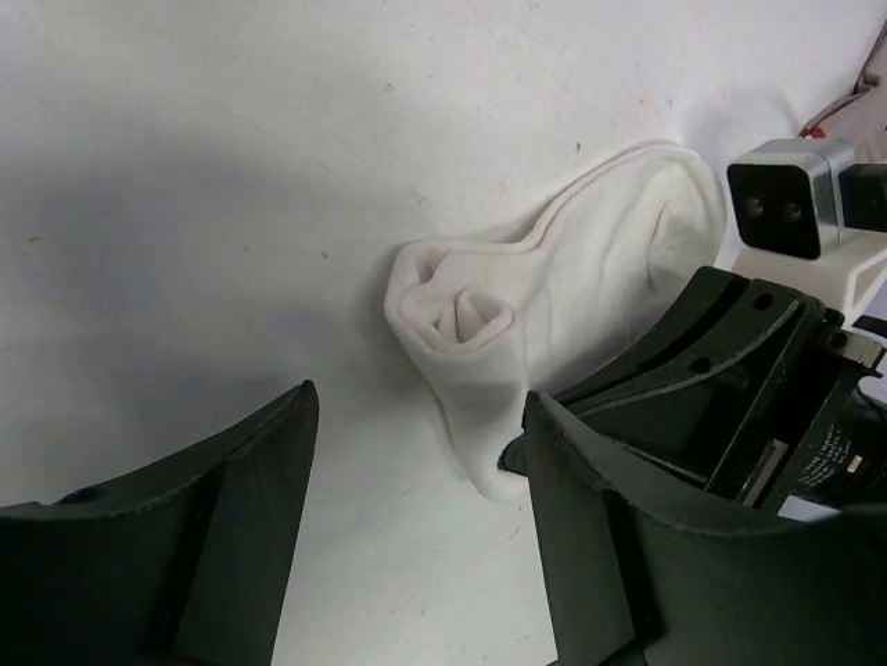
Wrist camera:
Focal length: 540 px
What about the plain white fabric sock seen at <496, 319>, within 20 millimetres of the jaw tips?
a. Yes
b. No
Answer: b. No
